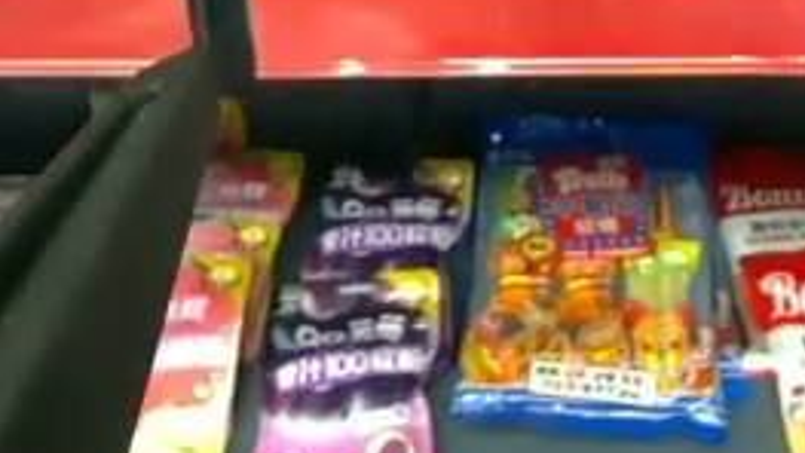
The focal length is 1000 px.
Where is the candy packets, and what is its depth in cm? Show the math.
Pixel: (598, 301)
Edges: (475, 269), (713, 284)
Apparent size = sqrt((713 - 475)^2 + (284 - 269)^2) = 238 px
True size ≈ 15.2 cm
Depth = focal length * true size / apparent size = 1000 * 15.2 / 238 = 63.9 cm
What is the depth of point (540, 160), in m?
0.695
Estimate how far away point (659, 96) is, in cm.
73.8
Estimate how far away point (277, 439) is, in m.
0.580
